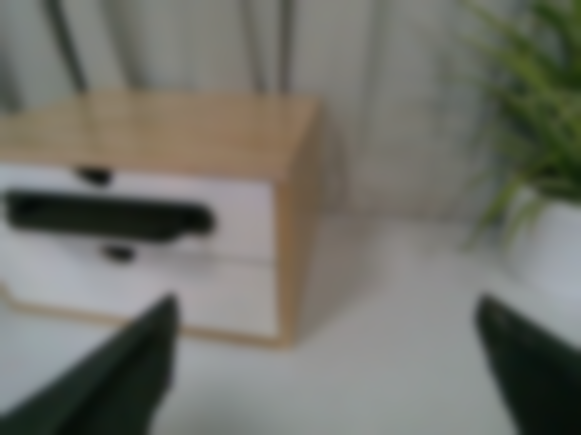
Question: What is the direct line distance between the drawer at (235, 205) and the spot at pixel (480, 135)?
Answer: 38.4 centimeters.

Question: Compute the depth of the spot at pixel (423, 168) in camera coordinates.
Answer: 55.6 centimeters.

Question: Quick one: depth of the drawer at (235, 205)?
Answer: 29.5 centimeters.

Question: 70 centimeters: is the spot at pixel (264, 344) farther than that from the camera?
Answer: Nope.

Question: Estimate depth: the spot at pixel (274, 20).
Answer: 45.4 centimeters.

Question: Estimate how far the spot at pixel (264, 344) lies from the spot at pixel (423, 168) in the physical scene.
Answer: 35.9 centimeters.

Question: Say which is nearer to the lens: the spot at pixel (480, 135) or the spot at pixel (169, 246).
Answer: The spot at pixel (169, 246).

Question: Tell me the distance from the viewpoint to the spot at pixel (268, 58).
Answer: 48.4 centimeters.

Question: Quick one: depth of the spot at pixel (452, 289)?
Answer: 46.7 centimeters.

